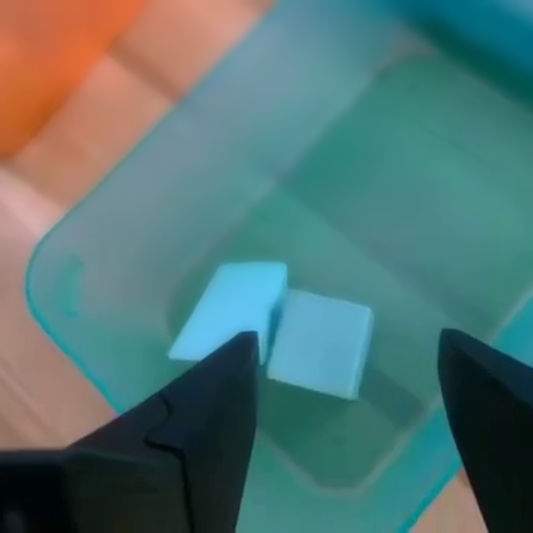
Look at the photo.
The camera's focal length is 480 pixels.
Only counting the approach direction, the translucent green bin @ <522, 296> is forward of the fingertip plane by 7 cm.
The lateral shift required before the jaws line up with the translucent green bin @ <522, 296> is 7 cm to the right.
